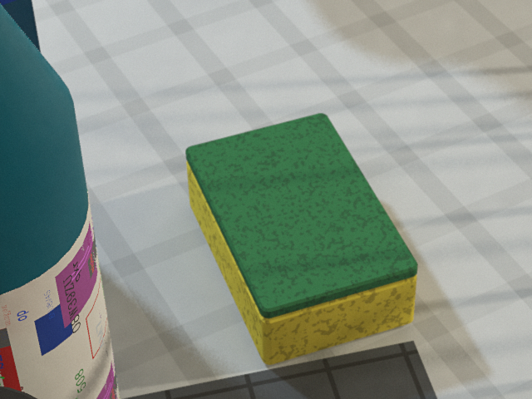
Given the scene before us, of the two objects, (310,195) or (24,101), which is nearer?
(24,101)

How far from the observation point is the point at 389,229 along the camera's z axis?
1.880ft

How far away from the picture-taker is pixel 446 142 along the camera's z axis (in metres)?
0.665

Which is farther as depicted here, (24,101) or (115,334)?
(115,334)

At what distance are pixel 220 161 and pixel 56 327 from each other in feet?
0.649

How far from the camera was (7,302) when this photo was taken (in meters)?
0.400

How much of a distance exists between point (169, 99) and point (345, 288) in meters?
0.185

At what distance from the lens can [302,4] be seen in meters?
0.748

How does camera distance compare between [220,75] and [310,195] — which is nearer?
[310,195]

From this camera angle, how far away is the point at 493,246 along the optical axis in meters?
0.615

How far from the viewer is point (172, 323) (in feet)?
1.922

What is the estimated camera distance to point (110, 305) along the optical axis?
0.594m

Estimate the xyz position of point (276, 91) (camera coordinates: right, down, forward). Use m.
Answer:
(0.005, -0.055, 0.696)

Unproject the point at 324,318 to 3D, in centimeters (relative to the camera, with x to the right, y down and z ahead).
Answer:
(2.4, 4.9, 55.8)

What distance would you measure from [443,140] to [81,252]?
0.950ft

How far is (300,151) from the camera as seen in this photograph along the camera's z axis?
60.9cm

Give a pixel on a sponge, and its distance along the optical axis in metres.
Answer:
(300, 238), 0.570 metres

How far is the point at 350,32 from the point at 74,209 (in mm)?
352
